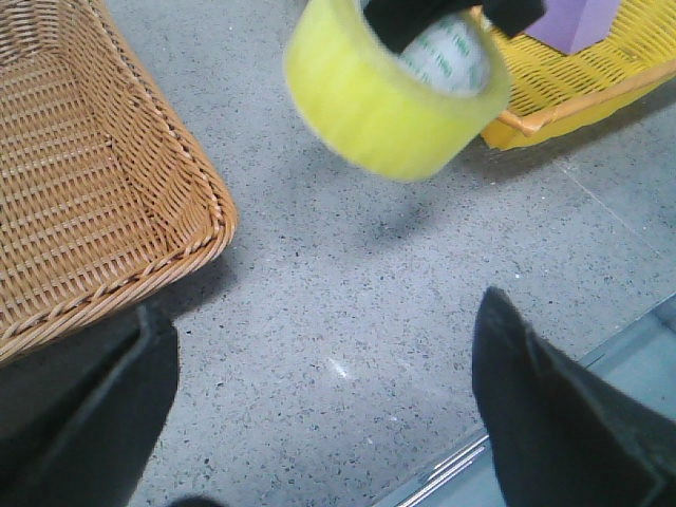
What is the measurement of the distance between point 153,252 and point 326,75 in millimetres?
179

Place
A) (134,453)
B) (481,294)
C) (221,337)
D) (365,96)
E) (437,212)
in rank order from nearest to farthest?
(134,453)
(365,96)
(221,337)
(481,294)
(437,212)

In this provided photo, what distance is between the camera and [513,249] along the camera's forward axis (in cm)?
37.8

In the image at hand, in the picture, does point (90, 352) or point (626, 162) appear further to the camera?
point (626, 162)

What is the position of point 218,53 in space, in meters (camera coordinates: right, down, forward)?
(-0.116, -0.170, 0.501)

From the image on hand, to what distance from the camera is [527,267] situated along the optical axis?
369 millimetres

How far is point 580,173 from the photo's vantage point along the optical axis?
42.9 cm

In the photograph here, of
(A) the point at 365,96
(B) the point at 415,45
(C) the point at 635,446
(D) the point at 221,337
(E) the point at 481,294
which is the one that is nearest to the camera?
(C) the point at 635,446

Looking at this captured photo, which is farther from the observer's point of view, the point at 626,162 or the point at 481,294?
the point at 626,162

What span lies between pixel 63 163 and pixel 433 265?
0.278 meters

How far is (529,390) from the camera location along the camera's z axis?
8.7 centimetres

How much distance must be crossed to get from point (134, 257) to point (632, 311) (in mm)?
333

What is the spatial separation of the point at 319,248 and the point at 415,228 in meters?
0.074

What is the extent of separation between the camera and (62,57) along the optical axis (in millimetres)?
450

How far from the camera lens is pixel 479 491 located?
27.9 centimetres

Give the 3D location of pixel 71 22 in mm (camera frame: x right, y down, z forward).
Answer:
(-221, -171, 430)

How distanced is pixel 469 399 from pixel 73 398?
27.2 centimetres

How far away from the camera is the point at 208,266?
0.352 metres

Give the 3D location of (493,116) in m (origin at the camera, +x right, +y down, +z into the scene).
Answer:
(0.074, -0.055, 0.250)

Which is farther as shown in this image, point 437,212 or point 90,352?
point 437,212

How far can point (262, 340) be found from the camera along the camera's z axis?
1.060ft

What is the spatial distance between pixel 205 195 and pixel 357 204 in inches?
5.04

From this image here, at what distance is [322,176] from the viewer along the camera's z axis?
0.411 m
